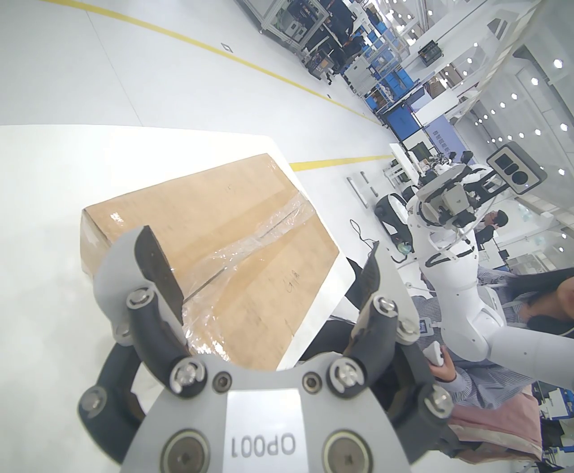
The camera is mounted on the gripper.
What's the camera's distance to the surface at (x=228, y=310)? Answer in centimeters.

Roughly 21.9 centimeters.

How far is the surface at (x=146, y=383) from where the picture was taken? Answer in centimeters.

Depth: 27.6 centimeters.

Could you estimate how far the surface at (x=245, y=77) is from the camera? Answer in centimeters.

I'd say 234.4 centimeters.

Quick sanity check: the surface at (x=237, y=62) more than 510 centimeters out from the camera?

No

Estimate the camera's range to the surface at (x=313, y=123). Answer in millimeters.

It's about 3127 millimeters away.

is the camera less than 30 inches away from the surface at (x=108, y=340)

Yes

